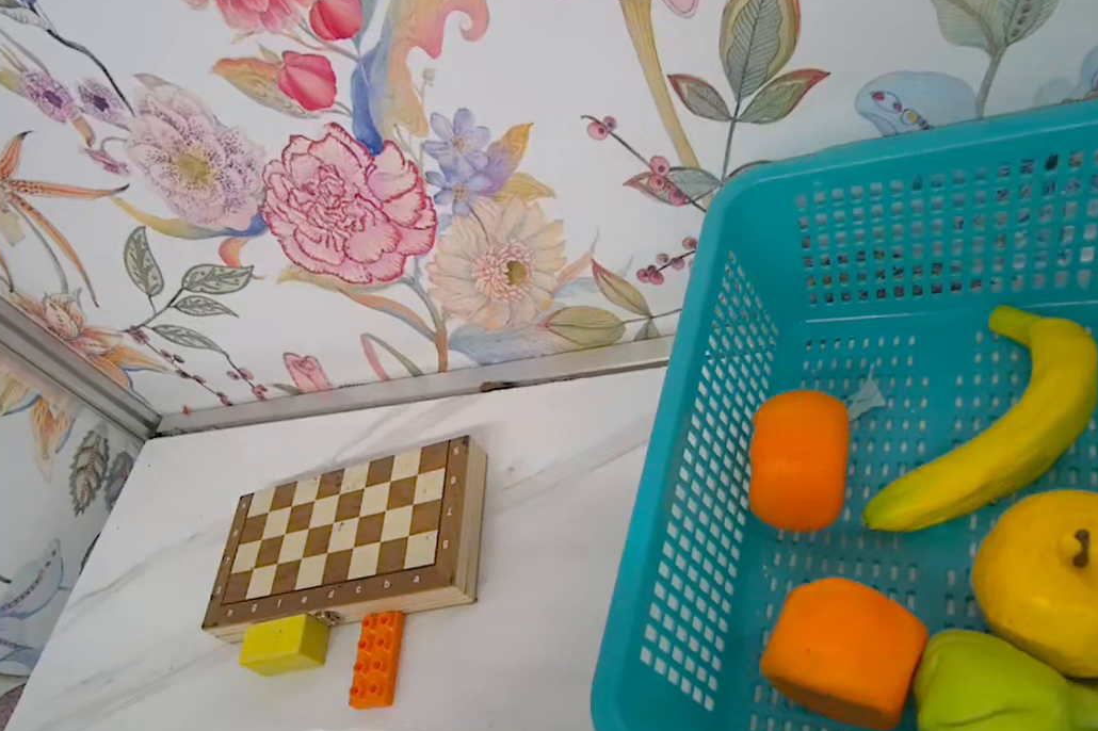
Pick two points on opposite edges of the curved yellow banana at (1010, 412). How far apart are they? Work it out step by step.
Physical span ≈ 12.8 cm
Endpoints: (940, 522), (1070, 321)
Apparent span = √((1070 - 940)² + (522 - 321)²) = 239 px
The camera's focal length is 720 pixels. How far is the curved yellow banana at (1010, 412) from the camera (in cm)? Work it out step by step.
Distance from the camera = focal length · physical span / apparent span = 720 · 12.8 / 239 = 38.6 cm
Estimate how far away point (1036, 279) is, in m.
0.425
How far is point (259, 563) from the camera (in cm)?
59.5
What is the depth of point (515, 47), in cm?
43.2
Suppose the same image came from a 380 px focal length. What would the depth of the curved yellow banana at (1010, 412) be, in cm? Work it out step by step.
Distance from the camera = focal length · physical span / apparent span = 380 · 12.8 / 239 = 20.4 cm
